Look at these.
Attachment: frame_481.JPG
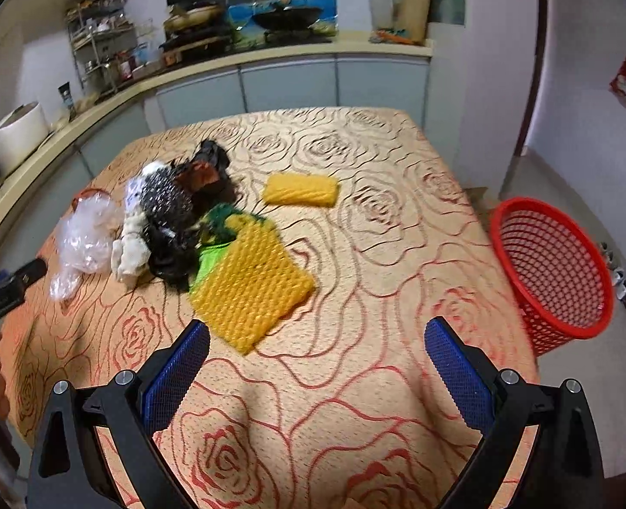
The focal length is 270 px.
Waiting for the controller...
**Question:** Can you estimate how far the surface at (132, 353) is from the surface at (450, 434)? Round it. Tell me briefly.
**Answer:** My estimate is 10 inches.

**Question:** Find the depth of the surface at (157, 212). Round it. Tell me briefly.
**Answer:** It's 9 inches away.

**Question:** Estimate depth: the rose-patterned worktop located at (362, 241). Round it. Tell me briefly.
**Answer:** I'd estimate 9 inches.

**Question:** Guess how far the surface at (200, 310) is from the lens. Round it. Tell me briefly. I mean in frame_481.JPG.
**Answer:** The depth is 6 inches.

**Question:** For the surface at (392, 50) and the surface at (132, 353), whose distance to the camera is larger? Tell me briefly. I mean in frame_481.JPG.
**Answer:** Farther: the surface at (392, 50)

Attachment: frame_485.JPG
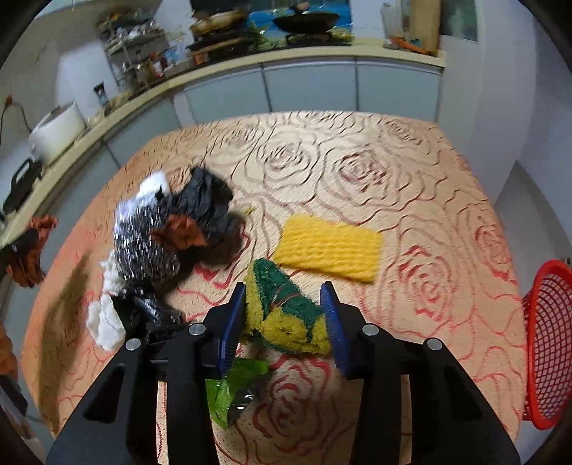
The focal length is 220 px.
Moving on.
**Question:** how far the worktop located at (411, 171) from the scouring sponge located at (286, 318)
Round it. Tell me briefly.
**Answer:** Straight line: 9 inches.

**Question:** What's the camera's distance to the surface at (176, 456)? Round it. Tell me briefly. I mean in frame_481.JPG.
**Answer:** About 5 inches from the camera.

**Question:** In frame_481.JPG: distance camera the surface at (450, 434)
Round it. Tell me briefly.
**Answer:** It's roughly 5 inches from the lens.

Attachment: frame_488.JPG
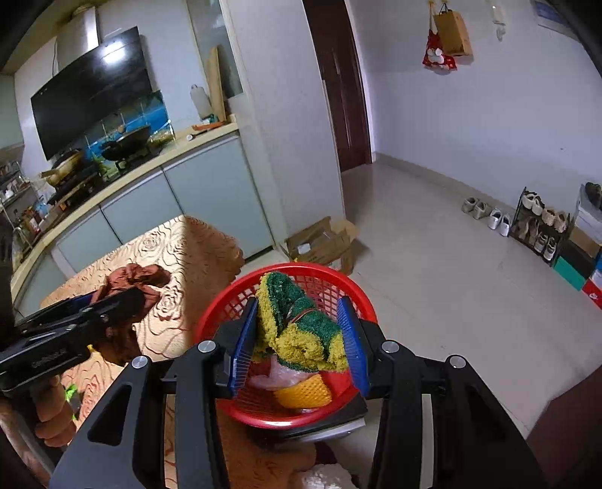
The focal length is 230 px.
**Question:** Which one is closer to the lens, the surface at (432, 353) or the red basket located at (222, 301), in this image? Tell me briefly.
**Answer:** Going with the red basket located at (222, 301).

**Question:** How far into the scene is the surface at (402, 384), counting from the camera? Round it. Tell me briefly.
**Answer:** It's roughly 2 inches from the lens.

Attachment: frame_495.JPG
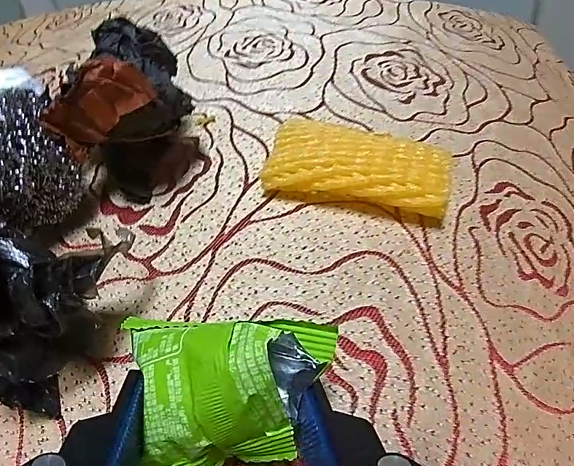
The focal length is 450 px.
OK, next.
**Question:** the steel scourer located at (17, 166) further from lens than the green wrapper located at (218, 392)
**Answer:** yes

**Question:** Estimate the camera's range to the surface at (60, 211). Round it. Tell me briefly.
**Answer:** Approximately 6 inches.

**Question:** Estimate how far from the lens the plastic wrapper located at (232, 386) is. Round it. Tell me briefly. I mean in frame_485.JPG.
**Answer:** Approximately 4 inches.

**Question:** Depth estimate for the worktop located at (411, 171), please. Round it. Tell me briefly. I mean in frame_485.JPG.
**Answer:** Approximately 9 inches.

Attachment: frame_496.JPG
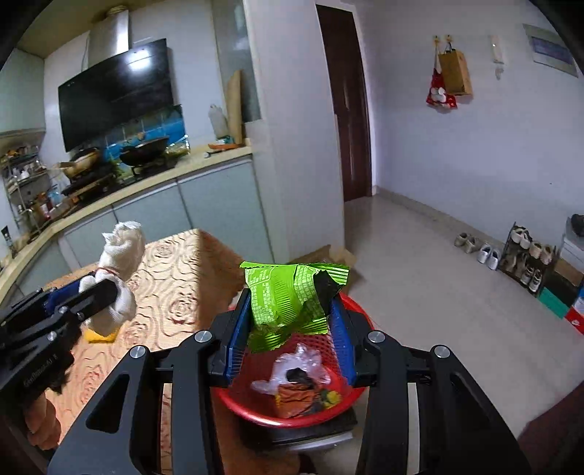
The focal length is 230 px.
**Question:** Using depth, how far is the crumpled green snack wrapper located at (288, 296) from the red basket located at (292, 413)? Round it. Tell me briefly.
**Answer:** approx 11 inches

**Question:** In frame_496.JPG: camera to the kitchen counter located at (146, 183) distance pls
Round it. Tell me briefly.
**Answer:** Estimated at 34 inches.

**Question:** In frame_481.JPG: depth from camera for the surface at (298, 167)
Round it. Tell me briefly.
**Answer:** The depth is 13 inches.

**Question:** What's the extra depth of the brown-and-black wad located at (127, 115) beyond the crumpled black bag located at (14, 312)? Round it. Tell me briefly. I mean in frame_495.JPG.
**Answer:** 2 inches behind.

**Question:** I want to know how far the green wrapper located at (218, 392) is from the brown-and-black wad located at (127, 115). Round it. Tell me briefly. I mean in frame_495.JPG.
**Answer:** Just about 4 inches.

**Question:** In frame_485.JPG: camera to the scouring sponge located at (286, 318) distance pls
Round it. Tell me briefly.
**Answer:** The scouring sponge located at (286, 318) sits about 4 inches away.

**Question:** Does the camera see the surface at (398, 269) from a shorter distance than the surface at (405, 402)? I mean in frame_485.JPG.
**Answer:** no

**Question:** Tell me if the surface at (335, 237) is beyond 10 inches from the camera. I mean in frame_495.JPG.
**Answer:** no

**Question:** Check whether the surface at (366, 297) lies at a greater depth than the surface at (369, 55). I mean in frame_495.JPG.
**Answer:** no

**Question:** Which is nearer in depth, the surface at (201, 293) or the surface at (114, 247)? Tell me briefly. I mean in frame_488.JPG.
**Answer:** The surface at (201, 293), by the look of it.

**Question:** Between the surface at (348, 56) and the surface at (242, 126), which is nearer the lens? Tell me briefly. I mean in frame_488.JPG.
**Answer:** The surface at (242, 126), by the look of it.

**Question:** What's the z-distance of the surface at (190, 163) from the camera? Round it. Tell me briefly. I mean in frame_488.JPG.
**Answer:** 36 inches, roughly.

